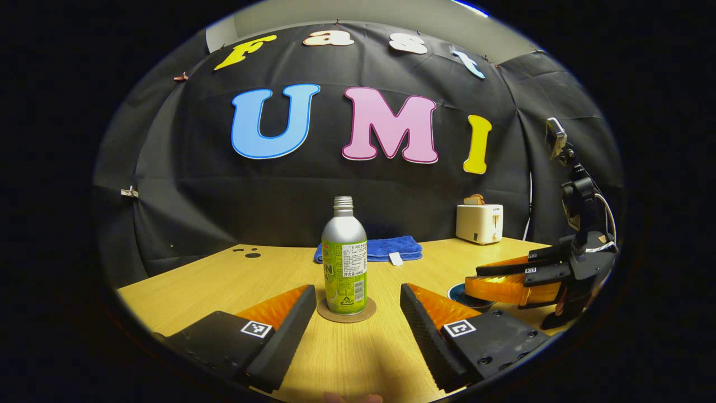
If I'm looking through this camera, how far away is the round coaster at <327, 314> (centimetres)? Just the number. 22.3
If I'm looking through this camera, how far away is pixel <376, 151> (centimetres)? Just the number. 57.3
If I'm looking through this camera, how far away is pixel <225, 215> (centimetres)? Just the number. 51.8
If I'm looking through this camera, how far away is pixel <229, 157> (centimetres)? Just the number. 47.9
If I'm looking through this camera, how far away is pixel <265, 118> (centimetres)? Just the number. 47.4
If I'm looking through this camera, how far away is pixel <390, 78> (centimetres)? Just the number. 52.7
